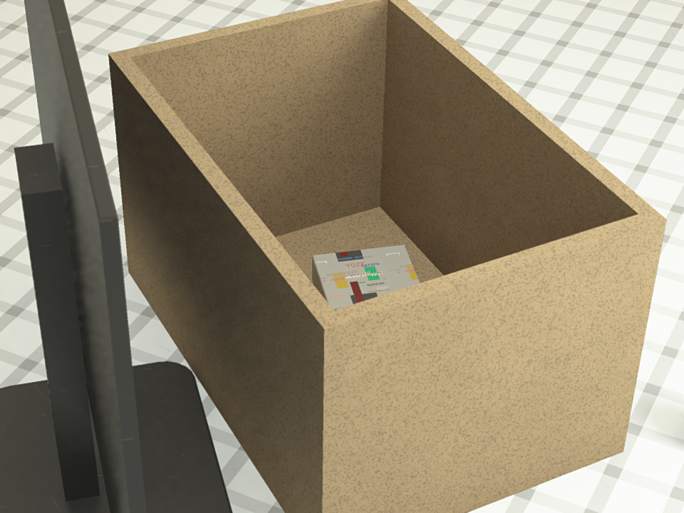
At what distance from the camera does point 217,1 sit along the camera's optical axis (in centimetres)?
169.5

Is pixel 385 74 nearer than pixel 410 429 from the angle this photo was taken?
No

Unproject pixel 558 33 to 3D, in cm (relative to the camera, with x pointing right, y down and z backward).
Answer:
(24.7, -25.5, -164.5)

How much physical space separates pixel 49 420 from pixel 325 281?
0.856 ft

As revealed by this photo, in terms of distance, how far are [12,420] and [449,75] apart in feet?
1.445

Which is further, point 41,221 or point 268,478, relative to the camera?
point 268,478

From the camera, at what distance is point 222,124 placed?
1.220 meters

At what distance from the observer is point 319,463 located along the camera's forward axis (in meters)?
0.954

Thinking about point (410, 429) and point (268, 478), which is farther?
point (268, 478)

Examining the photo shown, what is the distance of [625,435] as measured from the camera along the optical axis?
3.603 feet

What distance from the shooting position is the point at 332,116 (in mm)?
1272

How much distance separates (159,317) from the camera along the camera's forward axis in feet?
4.019

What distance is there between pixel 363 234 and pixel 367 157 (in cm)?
7.1

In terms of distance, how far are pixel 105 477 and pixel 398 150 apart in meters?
0.470

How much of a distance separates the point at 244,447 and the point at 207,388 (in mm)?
71

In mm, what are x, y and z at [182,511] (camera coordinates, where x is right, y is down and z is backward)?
(-115, 184, -1040)

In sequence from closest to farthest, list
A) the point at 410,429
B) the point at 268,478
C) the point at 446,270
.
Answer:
the point at 410,429
the point at 268,478
the point at 446,270

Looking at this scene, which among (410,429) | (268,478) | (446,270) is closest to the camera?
(410,429)

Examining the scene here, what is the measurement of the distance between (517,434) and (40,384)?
383mm

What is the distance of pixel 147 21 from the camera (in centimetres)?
165.3

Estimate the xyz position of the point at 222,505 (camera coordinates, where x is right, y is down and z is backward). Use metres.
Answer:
(-0.086, 0.180, -1.045)

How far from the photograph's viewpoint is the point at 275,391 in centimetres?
99.7

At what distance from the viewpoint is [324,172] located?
130.4cm
